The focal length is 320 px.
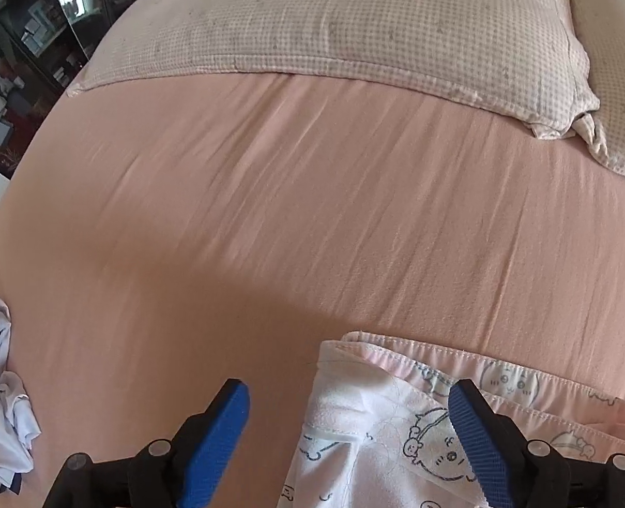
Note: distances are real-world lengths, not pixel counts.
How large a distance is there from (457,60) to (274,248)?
19.3cm

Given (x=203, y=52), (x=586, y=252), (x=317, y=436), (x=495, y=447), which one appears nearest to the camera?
(x=495, y=447)

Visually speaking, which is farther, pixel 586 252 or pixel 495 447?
pixel 586 252

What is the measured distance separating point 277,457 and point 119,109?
406 millimetres

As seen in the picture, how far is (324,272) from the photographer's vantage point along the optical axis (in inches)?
7.43

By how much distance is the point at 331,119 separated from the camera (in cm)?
23.2

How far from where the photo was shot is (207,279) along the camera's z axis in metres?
0.206

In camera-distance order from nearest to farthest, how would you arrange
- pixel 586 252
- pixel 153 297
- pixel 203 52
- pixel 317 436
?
pixel 317 436 < pixel 586 252 < pixel 153 297 < pixel 203 52

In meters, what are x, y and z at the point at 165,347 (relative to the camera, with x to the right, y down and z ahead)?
(-0.103, 0.060, 0.195)

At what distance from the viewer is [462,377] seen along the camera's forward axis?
146 mm

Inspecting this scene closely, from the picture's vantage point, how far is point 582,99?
0.535 feet

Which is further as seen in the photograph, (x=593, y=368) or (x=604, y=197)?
(x=604, y=197)

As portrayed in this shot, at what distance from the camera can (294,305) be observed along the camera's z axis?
18.6 cm

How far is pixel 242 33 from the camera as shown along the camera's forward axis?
10.09 inches

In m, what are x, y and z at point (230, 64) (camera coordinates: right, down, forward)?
(-0.087, -0.194, 0.278)

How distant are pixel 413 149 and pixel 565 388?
18.5cm

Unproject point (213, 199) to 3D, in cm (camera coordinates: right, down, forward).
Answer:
(-7.4, -4.1, 22.9)

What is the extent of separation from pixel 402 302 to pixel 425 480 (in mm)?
97

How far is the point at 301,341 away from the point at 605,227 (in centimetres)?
22.9

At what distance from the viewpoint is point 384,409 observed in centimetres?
13.0

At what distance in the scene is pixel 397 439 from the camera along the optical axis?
12.7cm

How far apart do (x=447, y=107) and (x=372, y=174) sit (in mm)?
90

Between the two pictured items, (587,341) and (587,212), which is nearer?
(587,341)
